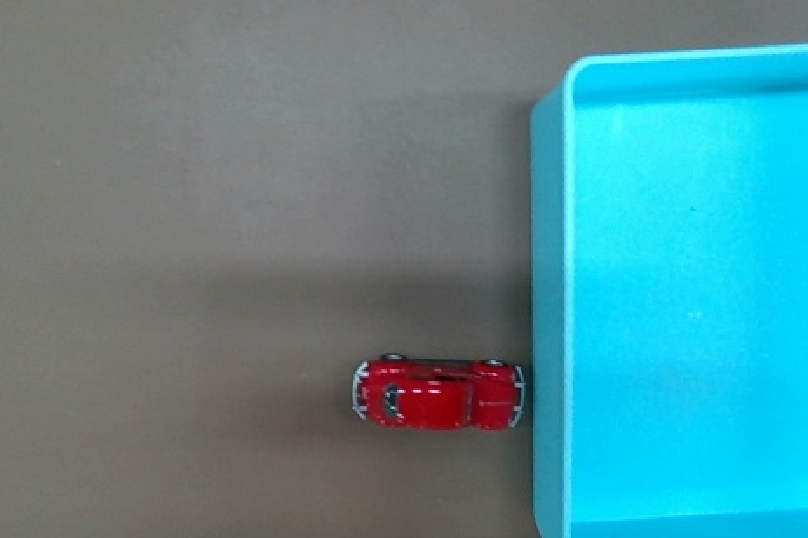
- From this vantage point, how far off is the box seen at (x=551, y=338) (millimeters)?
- That's 404 mm.
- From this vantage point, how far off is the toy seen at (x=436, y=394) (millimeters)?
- That's 429 mm.
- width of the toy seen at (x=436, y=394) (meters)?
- Somewhere near 0.046 m.
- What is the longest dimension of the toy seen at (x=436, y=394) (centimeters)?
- 11.5 cm, roughly.
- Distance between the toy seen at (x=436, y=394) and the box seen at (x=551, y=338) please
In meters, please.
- I get 0.079 m.
